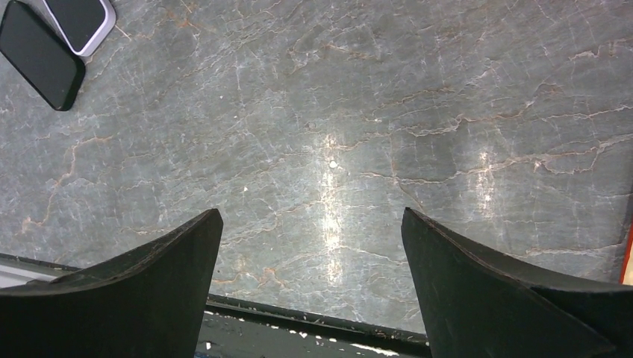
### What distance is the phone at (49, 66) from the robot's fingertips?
About 0.445 meters.

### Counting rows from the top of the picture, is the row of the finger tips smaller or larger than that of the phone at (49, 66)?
Larger.

